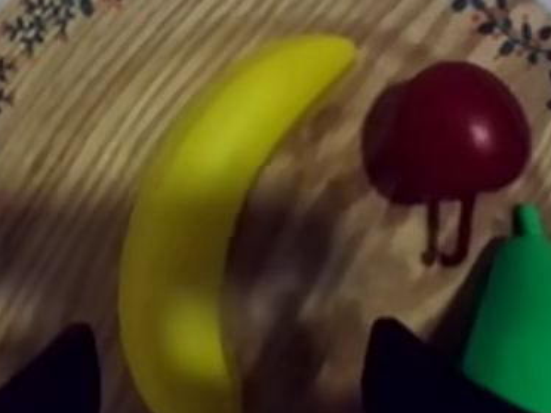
(1) nearer the camera? the spot at column 248, row 83 or the spot at column 453, row 256
Solution: the spot at column 248, row 83
(2) Camera distance of the yellow banana at column 200, row 234? Not visible? Then just say 'unknown'.
Solution: around 18.0 centimeters
(3) What's the z-distance of the small red fruit from the camera? Not visible? Then just say 'unknown'.
Solution: around 18.1 centimeters
(4) Camera-to-green pear range? Not visible? Then just say 'unknown'.
Solution: around 17.3 centimeters
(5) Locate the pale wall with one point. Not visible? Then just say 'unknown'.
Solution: unknown
